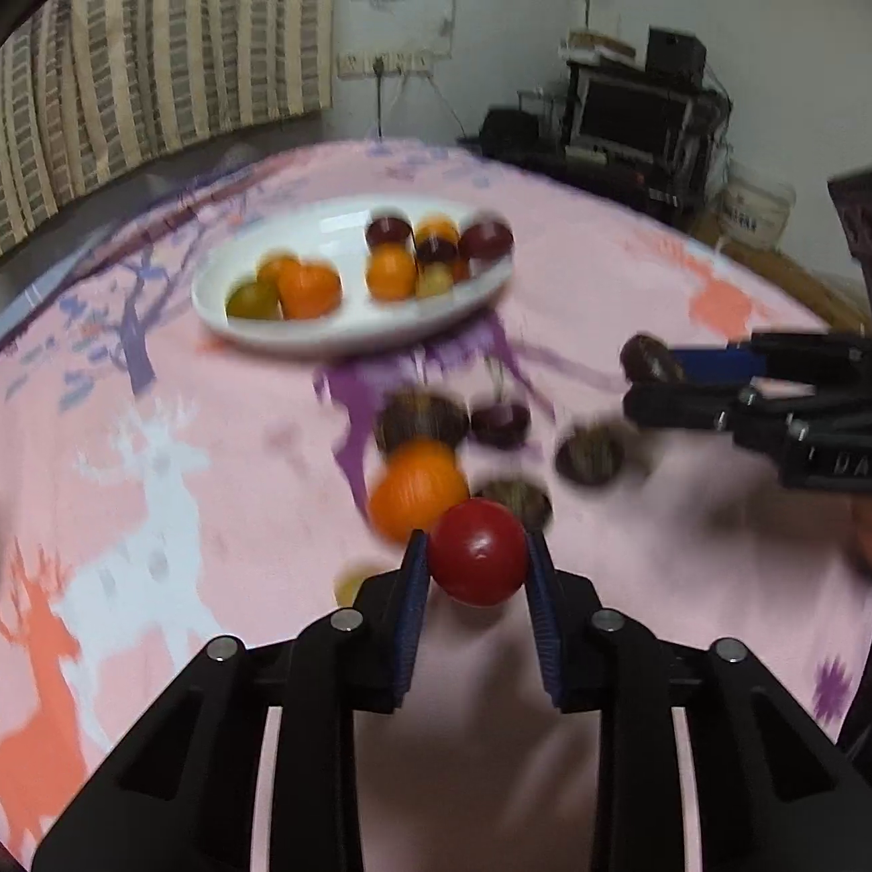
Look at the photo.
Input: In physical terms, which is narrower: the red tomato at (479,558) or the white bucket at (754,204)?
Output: The red tomato
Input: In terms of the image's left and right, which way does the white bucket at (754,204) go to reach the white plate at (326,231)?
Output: Left
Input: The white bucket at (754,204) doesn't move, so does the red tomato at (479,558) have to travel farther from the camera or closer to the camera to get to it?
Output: Farther
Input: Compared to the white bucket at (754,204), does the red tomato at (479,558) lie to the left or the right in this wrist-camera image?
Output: Left
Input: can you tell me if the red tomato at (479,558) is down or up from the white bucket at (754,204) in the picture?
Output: Down
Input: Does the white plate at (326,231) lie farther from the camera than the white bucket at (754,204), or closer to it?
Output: Closer
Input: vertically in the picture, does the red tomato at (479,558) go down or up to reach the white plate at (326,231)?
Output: Up
